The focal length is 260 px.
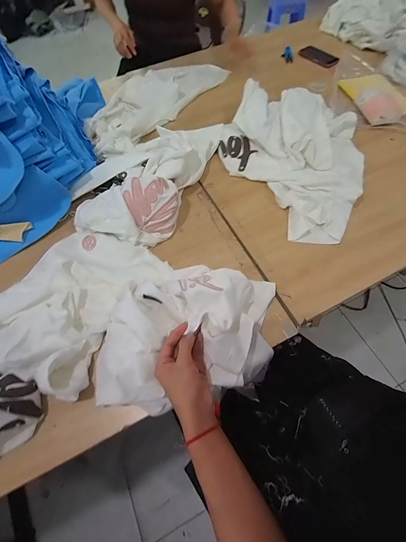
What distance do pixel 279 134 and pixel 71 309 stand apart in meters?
0.691

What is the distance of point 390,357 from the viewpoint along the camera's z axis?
49.66 inches

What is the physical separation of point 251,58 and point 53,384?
1253mm

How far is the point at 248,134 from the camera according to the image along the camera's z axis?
0.771 meters

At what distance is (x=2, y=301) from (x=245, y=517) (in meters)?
0.583

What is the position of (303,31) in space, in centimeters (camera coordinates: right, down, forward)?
(46.6, -111.6, 114.6)

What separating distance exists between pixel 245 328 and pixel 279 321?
87mm

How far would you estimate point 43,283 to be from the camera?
583 mm

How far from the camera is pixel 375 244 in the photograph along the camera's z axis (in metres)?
0.629

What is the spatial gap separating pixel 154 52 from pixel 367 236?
1243mm

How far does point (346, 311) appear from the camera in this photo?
4.575 ft

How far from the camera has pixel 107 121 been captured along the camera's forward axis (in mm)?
871

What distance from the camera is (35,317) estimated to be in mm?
549

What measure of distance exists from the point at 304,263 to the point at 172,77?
953 millimetres

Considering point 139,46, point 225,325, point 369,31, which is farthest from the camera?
point 139,46

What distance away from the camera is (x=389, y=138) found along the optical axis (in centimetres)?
77.5

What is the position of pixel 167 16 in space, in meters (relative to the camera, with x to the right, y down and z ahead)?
(-0.150, -1.100, 1.069)

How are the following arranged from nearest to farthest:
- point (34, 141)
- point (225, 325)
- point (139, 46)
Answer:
1. point (225, 325)
2. point (34, 141)
3. point (139, 46)

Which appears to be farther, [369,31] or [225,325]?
[369,31]

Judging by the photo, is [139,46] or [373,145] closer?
[373,145]

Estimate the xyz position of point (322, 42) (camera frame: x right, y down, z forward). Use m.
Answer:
(0.538, -1.026, 1.108)

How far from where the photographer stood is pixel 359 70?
3.149 feet
